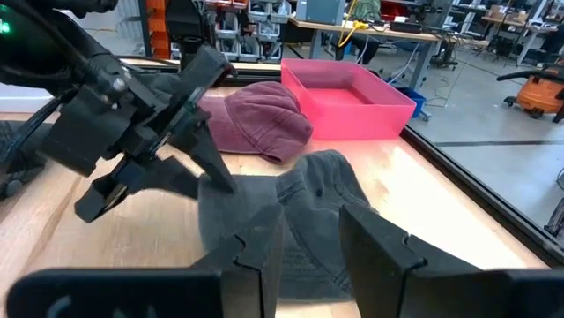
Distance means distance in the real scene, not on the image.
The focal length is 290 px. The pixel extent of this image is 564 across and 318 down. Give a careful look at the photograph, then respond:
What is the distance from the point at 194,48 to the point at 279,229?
1.868ft

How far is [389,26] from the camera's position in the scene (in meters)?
2.380

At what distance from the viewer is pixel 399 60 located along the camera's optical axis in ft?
12.205

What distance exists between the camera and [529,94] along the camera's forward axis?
10.621ft

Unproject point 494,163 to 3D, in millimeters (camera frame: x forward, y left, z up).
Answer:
(2243, -1670, -21)

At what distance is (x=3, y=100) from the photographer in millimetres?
410

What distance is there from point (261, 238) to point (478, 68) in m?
5.890

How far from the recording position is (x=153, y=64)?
0.626 metres

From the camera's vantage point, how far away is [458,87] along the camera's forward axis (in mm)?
3851

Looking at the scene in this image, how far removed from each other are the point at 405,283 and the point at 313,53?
8.609 ft

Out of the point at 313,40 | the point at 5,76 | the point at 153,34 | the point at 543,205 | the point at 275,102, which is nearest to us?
the point at 5,76

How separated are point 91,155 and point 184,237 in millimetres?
124

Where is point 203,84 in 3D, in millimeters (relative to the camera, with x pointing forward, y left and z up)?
(221, 63, 59)

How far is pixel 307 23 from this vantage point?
202.6 centimetres

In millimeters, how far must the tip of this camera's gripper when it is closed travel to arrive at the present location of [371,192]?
286

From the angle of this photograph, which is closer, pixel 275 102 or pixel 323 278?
pixel 323 278

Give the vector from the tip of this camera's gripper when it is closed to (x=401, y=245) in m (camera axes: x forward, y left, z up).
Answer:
(-0.040, -0.018, -0.002)

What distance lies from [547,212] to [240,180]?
2.308 m

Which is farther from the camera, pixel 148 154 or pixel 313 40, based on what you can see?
pixel 313 40

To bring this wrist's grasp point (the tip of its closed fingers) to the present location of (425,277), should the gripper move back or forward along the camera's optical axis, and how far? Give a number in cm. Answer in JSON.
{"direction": "back", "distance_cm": 5.5}

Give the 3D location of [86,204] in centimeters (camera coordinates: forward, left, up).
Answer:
(23.7, 16.5, -3.6)

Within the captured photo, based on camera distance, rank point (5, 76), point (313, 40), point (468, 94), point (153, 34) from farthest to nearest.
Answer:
1. point (468, 94)
2. point (313, 40)
3. point (153, 34)
4. point (5, 76)

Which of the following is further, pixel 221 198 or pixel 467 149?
pixel 467 149

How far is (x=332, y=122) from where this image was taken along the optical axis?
0.451 meters

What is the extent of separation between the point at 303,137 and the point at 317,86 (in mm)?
294

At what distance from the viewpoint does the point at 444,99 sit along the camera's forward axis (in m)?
3.361

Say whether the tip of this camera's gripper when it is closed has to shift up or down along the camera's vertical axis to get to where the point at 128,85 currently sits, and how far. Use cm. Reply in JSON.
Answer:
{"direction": "up", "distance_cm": 7.2}
